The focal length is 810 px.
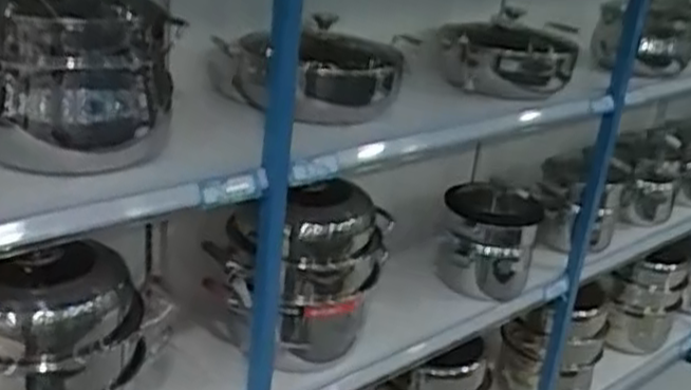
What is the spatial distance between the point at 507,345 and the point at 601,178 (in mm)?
512

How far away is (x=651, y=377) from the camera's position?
8.257ft

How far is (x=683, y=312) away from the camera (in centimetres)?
250.3

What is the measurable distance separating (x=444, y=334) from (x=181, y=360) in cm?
52.9

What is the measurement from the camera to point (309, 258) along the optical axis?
4.554ft

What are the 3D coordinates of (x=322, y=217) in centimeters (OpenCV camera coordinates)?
(-3.8, 3.7, 134.7)

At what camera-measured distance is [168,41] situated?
1100 millimetres

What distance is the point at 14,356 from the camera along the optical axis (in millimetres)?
1070

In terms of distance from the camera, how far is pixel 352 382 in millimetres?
1562

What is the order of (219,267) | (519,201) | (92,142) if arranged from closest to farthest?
(92,142) < (219,267) < (519,201)

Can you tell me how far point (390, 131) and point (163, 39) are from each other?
1.531ft

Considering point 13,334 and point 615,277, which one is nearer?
point 13,334

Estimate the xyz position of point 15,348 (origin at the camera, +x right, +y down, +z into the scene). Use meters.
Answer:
(-0.432, 0.201, 1.070)

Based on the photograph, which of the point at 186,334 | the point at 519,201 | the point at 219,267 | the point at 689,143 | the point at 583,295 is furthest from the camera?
the point at 689,143

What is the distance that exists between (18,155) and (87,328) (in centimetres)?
25.1

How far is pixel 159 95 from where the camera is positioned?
3.633 ft

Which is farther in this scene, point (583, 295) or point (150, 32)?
point (583, 295)

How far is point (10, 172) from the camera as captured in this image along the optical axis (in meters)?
1.072

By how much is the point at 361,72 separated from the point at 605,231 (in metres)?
0.890

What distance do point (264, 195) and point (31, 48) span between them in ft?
1.179

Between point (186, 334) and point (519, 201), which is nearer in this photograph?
point (186, 334)

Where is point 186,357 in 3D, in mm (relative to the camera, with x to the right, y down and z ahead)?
(-287, 294, 1468)

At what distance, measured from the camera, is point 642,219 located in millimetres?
2119
